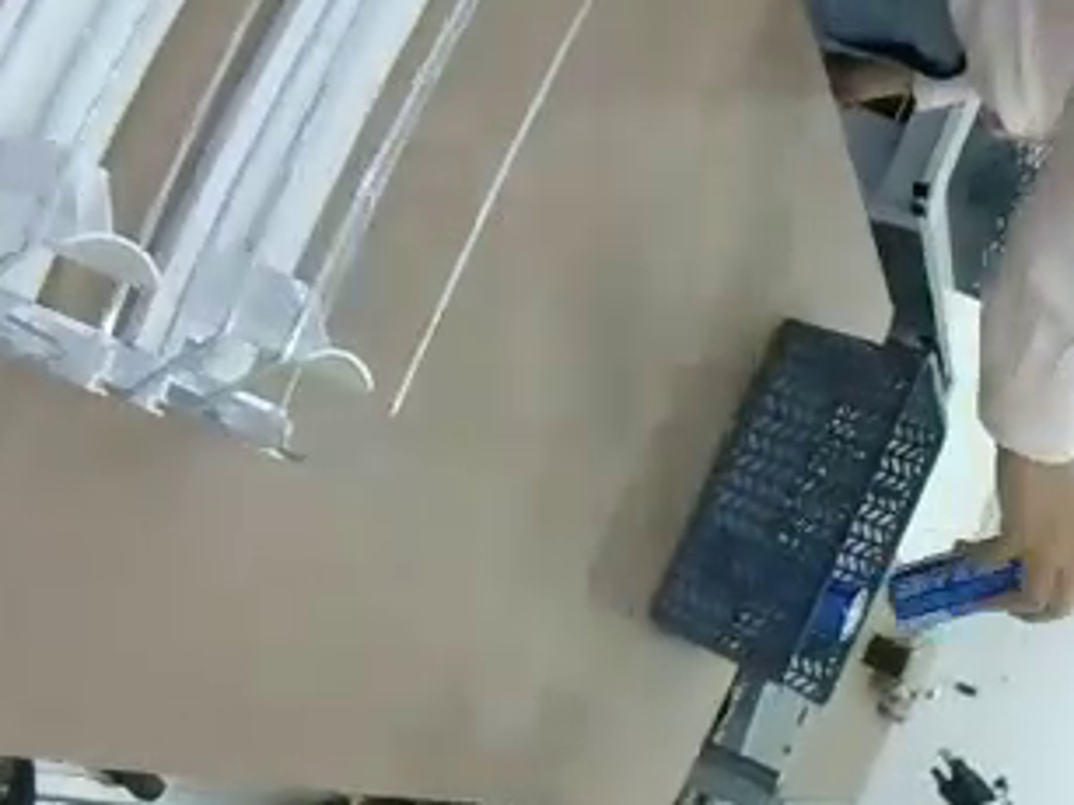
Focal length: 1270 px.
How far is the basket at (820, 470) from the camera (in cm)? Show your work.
True size ≈ 27.0 cm
Opposite edges: (737, 662), (875, 344)
Apparent size = sqrt((875 - 737)^2 + (662 - 344)^2) = 347 px
Distance from the camera = focal length * true size / apparent size = 1270 * 27.0 / 347 = 98.8 cm
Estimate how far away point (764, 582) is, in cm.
97.5
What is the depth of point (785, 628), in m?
0.961
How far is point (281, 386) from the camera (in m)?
0.497
